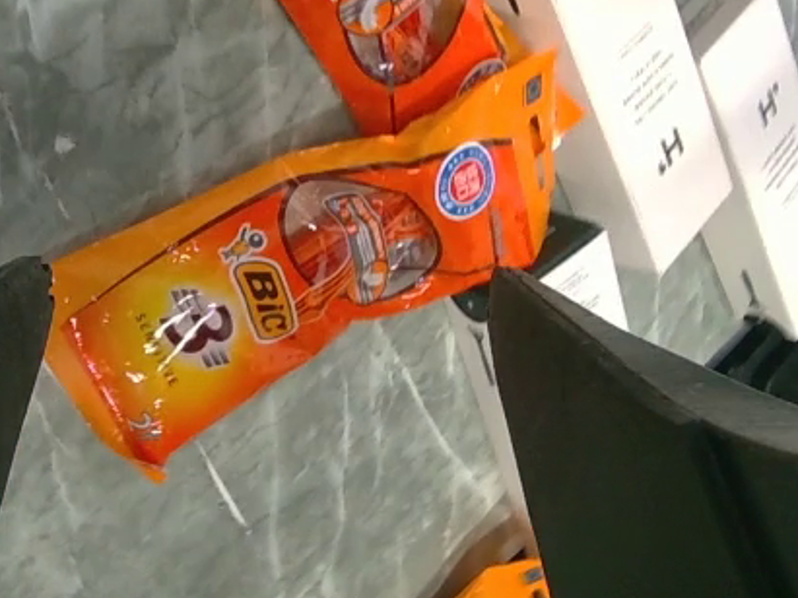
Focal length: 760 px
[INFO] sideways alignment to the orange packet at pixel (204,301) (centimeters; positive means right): -2.1
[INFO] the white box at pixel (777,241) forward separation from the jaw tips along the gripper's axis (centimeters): 12.1
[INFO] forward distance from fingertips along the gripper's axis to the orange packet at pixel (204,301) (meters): 0.033
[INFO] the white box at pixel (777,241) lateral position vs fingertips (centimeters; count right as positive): 22.2
